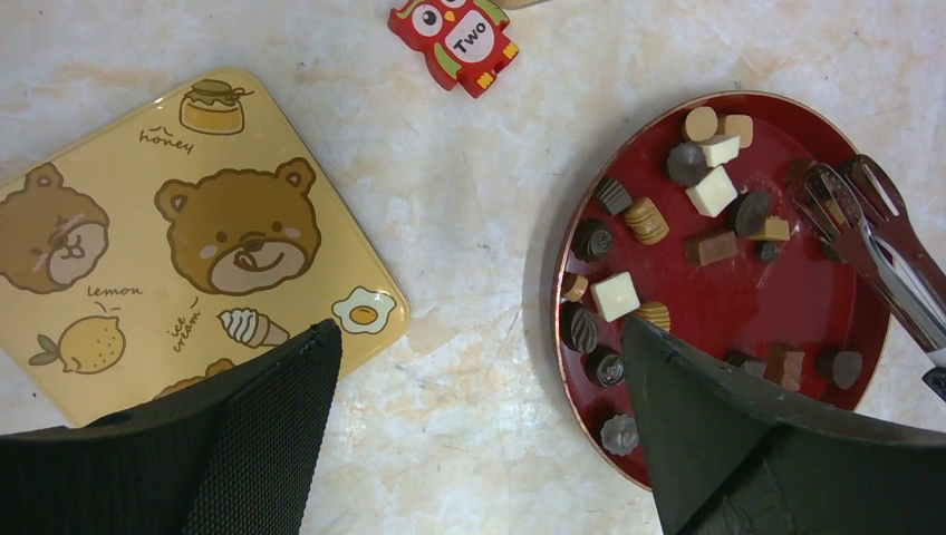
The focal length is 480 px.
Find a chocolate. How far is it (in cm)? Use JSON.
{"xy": [592, 242], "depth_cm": 31.9}
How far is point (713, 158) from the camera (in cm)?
33.0
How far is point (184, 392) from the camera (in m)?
0.090
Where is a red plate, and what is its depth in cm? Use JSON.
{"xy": [746, 305], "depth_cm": 37.9}
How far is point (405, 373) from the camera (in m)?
0.313
